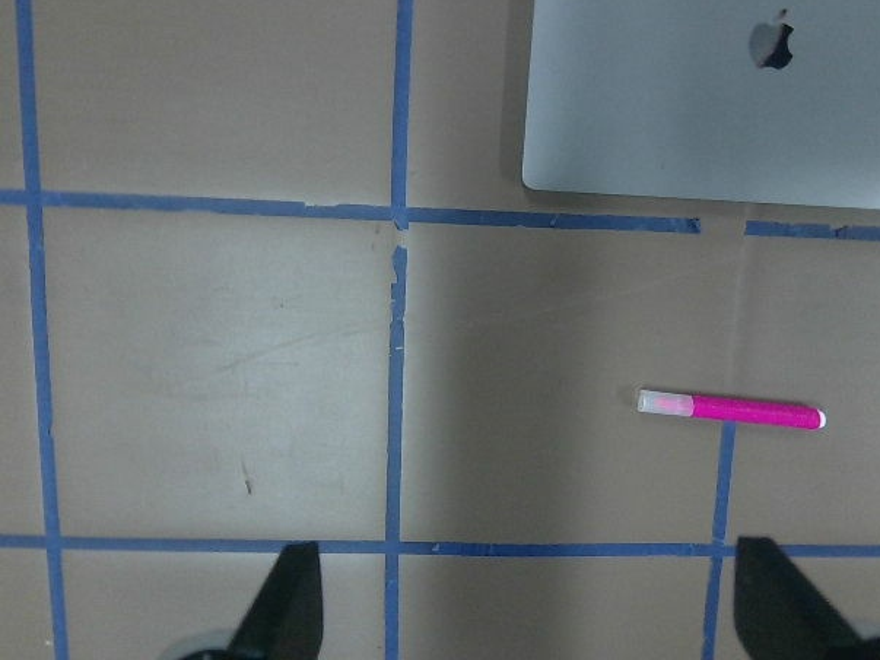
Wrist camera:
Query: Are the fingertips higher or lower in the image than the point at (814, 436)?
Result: lower
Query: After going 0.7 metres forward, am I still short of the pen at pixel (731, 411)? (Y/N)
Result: N
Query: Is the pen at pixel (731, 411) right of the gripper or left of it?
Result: right
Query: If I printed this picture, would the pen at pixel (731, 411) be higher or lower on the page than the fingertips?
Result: higher
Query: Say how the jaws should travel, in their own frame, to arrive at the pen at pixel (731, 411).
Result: right 0.169 metres, down 0.048 metres and forward 0.315 metres
